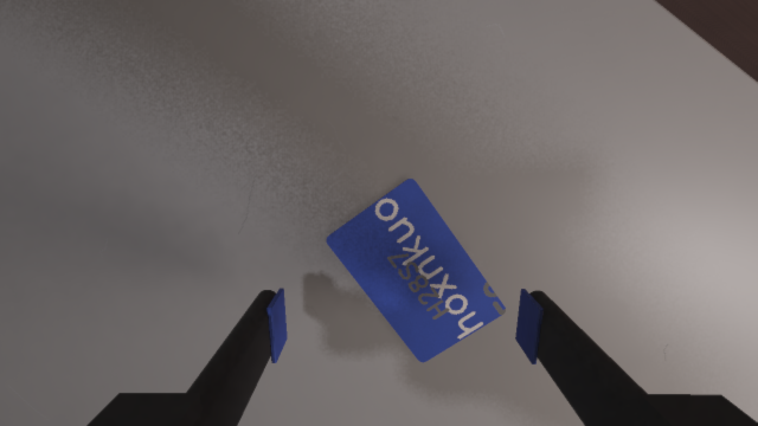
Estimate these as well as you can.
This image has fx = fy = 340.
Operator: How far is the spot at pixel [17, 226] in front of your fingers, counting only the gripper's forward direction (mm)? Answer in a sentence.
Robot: Along the tool axis, the spot at pixel [17, 226] sits beyond the tool tip by 37 millimetres.
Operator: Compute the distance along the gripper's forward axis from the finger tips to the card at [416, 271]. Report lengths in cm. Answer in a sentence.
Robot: The fingertips would come level with the card at [416, 271] after a forward move of 2.9 centimetres.
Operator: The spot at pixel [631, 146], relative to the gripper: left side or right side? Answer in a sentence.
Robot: In the photo, the spot at pixel [631, 146] is found to the right of the gripper.
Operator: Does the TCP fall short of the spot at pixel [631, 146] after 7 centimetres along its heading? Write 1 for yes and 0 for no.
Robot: 0
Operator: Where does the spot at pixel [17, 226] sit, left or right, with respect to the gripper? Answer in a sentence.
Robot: The spot at pixel [17, 226] is positioned to the gripper's left.
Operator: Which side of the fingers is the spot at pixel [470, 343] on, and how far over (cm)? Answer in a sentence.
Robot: To line the gripper up with the spot at pixel [470, 343], it needs to move 3.9 centimetres to the right.
